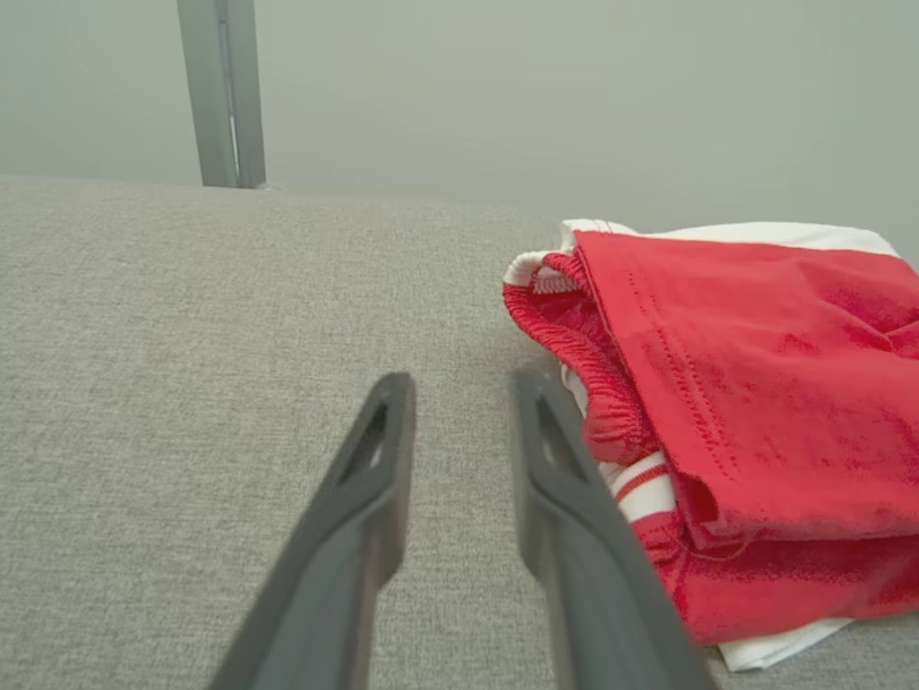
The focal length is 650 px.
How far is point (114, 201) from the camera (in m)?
0.403
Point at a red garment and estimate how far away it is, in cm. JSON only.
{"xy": [893, 470], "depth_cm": 17.8}
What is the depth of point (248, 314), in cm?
30.1
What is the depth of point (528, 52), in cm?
67.7
